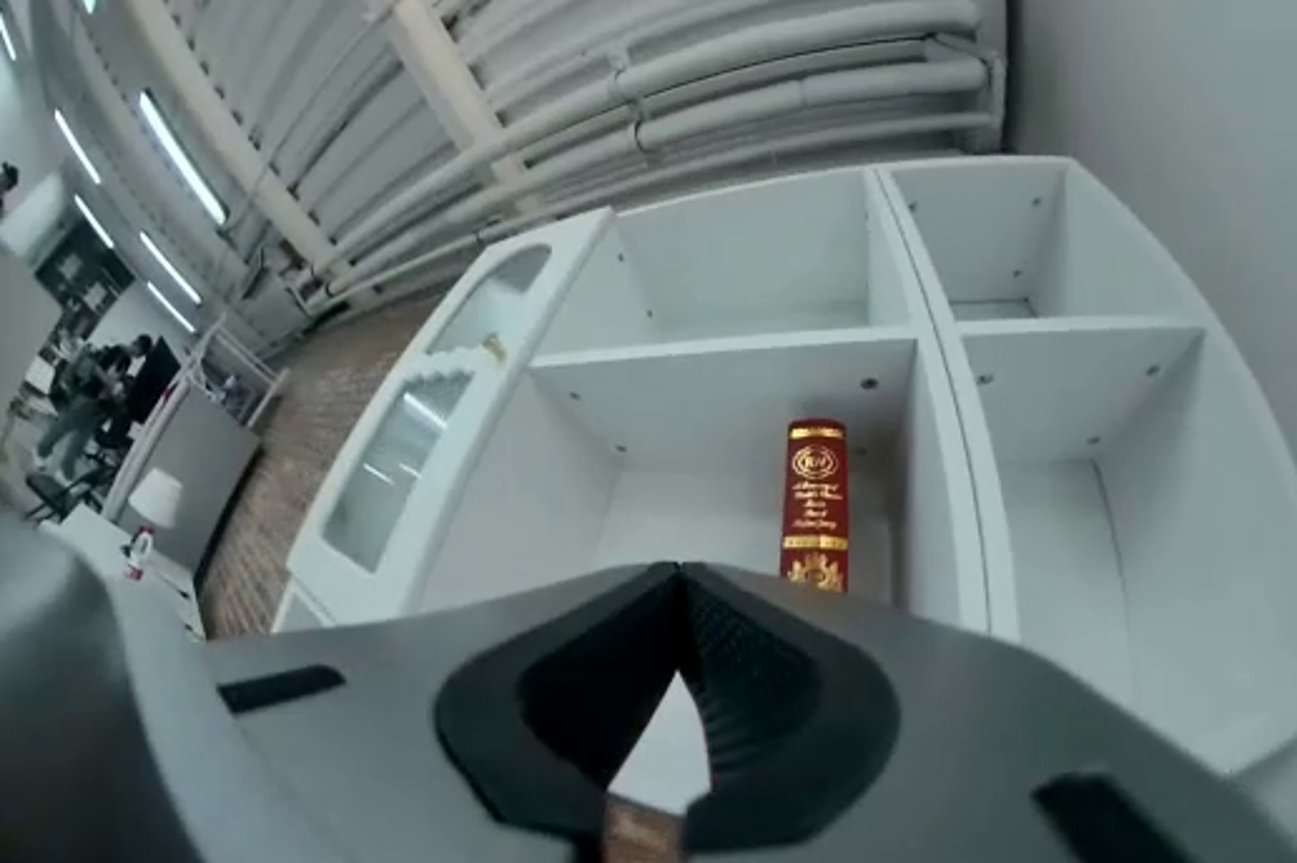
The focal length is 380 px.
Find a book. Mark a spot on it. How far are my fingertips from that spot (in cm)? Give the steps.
Where the fingertips would meet: at (650, 564), depth: about 10.7 cm
Book: at (814, 505), depth: about 27.3 cm
Ahead = object depth - fingertip depth = 27.3 - 10.7 = 16.6 cm
Right of the fingertips: about 11.4 cm
Down from the fingertips: about 3.9 cm
Distance = sqrt(ahead^2 + right^2 + down^2) = sqrt(16.6^2 + 11.4^2 + 3.9^2) = 20.5 cm
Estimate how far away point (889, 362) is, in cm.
27.6
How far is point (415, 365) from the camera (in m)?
0.48
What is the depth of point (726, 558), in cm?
42.6
